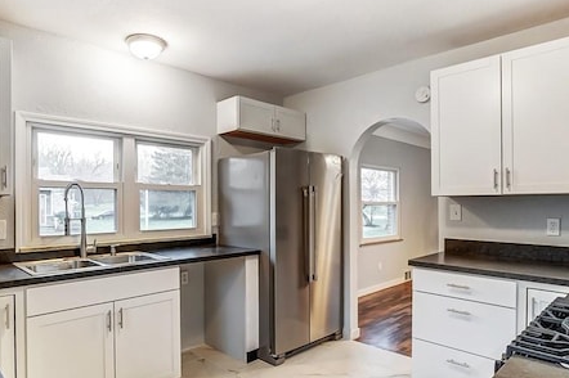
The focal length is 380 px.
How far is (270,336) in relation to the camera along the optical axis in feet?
9.64

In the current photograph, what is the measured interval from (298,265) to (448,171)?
135 cm

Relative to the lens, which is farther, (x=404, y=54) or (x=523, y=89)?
(x=404, y=54)

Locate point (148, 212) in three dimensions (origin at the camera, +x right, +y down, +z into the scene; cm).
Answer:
(-111, 20, 311)

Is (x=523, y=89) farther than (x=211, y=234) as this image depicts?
No

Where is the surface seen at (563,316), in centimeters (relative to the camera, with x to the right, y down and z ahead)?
(91, 42, 123)

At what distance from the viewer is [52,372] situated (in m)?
2.00

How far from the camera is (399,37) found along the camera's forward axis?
8.73ft

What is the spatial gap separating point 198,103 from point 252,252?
141 centimetres

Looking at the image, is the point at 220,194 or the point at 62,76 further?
the point at 220,194

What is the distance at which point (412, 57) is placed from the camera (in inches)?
118

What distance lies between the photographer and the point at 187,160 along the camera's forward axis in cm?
339

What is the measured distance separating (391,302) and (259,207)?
2579mm

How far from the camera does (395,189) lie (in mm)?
5688

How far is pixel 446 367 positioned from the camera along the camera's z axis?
227 cm

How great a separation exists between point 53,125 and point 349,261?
102 inches

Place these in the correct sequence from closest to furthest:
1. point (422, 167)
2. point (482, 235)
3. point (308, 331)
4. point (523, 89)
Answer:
1. point (523, 89)
2. point (482, 235)
3. point (308, 331)
4. point (422, 167)

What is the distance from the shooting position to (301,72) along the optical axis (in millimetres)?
3345

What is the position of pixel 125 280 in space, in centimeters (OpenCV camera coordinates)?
(-96, 56, 228)

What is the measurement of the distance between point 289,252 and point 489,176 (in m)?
1.52

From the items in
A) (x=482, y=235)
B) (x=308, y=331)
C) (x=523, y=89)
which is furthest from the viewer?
(x=308, y=331)

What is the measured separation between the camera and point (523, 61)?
7.42ft

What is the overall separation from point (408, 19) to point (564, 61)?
89cm
